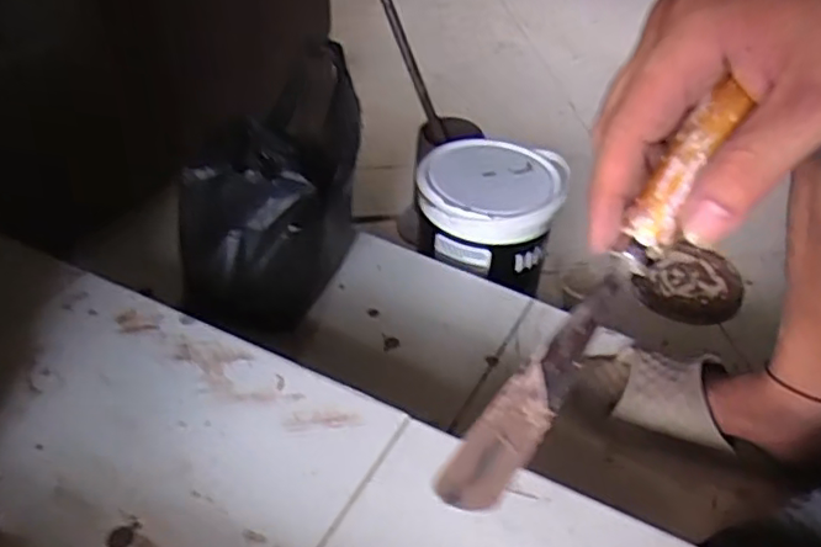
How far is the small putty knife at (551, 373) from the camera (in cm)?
25.0
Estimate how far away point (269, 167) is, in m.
0.61
